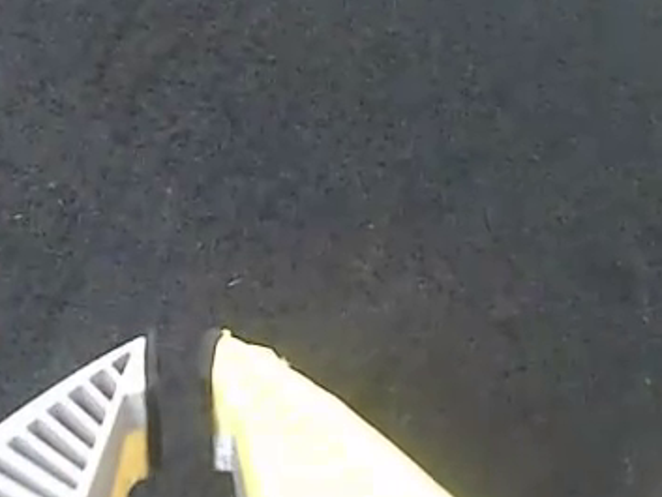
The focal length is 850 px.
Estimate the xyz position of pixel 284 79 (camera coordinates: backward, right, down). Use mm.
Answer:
(-230, -12, -46)

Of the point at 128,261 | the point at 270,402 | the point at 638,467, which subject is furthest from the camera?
the point at 638,467

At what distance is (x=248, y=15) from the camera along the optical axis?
235 mm

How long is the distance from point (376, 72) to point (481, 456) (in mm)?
106

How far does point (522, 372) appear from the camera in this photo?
8.57 inches

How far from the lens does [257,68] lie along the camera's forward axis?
229 millimetres

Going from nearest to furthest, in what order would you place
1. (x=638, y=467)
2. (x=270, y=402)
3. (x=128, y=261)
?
(x=270, y=402), (x=128, y=261), (x=638, y=467)

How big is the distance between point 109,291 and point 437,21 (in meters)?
0.131

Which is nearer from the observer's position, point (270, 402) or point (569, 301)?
point (270, 402)

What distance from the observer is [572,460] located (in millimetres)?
213

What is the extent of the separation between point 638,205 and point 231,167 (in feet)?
0.382

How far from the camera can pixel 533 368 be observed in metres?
0.219

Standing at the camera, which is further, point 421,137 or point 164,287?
point 421,137

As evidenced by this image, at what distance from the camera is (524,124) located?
251mm

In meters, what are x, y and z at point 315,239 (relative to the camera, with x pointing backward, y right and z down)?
(-0.213, -0.004, -0.002)

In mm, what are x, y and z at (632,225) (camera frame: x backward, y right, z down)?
(-249, 81, -6)

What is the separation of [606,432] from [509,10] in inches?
5.00

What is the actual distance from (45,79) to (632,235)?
0.162m

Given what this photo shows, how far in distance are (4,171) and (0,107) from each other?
0.018 meters

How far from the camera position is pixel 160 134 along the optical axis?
21.0 cm

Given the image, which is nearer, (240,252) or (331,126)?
(240,252)

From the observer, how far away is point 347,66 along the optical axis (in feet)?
0.784

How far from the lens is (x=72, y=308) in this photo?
0.605 feet
